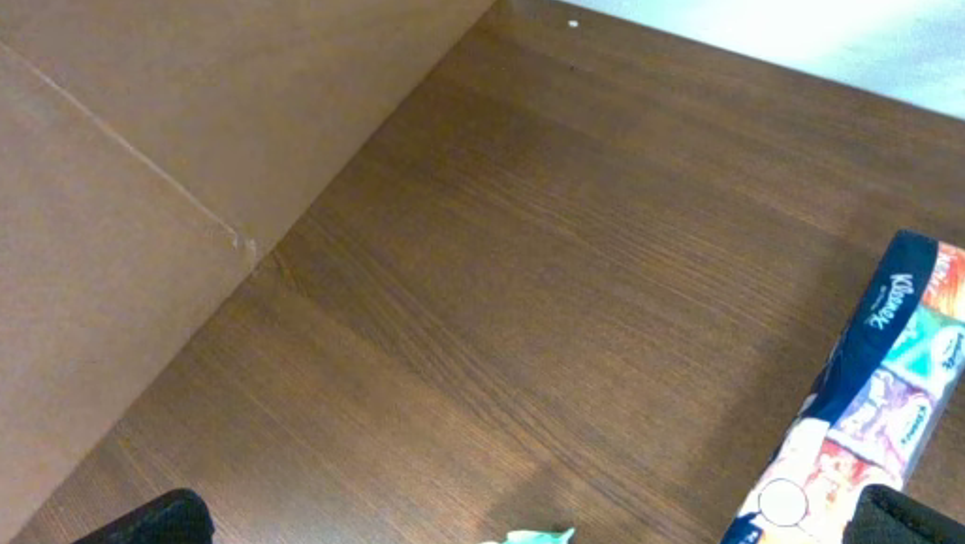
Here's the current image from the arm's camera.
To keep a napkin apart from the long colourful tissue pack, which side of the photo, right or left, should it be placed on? Left.
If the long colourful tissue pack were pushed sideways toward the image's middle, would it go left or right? Left.
